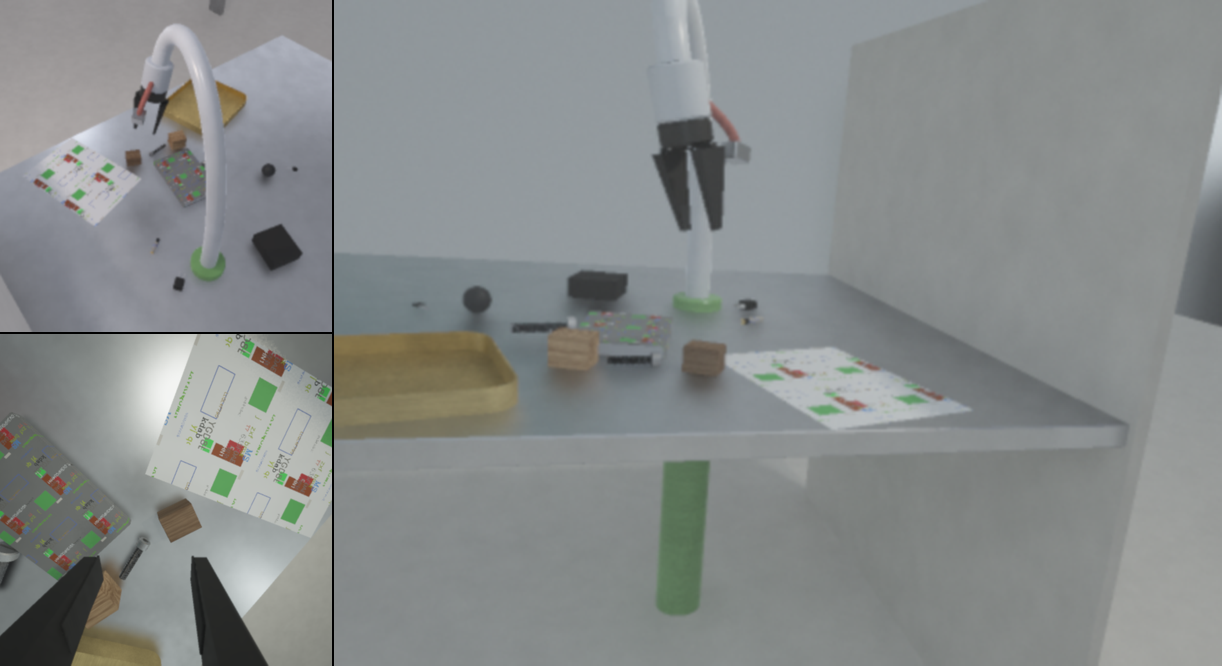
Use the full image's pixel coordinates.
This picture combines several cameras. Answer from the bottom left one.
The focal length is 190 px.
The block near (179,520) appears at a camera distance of 24.3 cm.
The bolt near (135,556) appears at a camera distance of 26.9 cm.
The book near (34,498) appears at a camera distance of 23.3 cm.
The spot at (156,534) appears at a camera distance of 28.1 cm.
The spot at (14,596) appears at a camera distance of 27.7 cm.
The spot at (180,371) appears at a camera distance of 23.7 cm.
